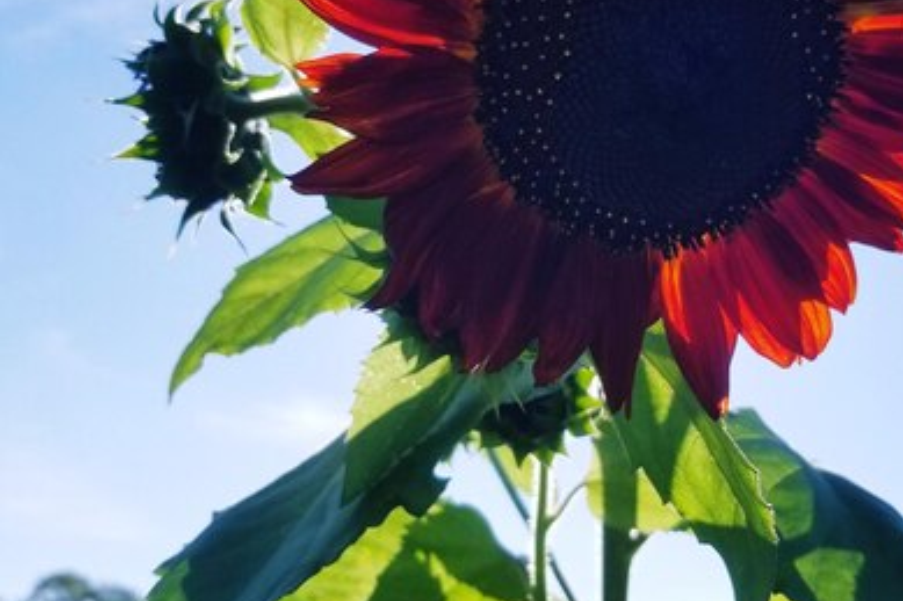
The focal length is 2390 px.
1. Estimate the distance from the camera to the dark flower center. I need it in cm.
44.4 cm.
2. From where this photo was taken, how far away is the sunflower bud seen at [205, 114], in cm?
46.2 cm.
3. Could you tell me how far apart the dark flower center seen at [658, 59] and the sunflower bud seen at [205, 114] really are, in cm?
8.9 cm.
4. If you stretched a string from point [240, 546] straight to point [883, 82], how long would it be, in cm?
15.5 cm.
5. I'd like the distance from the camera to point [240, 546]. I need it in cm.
47.2 cm.
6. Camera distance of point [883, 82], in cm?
45.6 cm.
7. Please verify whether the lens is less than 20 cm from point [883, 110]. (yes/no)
No.
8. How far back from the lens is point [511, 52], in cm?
45.4 cm.
